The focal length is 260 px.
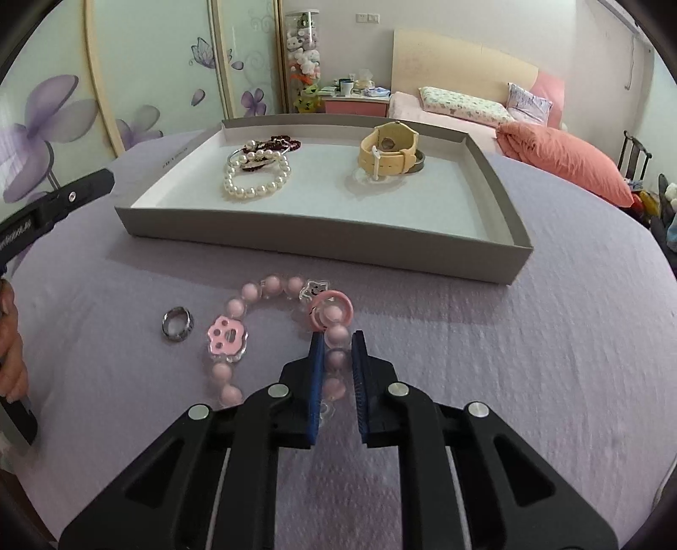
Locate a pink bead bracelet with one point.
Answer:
(237, 308)

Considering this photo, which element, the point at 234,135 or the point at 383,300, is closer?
the point at 383,300

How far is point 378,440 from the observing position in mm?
64

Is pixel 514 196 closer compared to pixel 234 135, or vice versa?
pixel 514 196

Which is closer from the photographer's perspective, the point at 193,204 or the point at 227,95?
the point at 193,204

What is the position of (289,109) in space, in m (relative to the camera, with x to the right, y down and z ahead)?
(-0.419, -1.415, 1.899)

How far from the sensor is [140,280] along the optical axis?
0.517ft

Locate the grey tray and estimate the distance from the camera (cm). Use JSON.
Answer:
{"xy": [321, 238], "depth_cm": 15.0}

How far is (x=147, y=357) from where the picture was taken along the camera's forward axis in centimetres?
12.1

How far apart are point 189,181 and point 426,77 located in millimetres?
2020

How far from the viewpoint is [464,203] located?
0.208 meters

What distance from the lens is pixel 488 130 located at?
1.215 meters

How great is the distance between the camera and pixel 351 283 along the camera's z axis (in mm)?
156

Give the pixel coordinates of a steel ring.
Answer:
(177,323)

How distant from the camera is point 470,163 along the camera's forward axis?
24.0 centimetres

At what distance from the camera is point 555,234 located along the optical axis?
19.0 centimetres

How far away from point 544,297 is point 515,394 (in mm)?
82

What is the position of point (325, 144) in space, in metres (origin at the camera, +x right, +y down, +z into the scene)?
(-0.015, -0.155, 0.283)

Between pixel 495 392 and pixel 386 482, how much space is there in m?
0.072

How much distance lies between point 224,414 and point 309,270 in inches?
4.16

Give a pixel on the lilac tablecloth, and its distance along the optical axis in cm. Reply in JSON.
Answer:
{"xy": [528, 360], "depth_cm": 11.8}
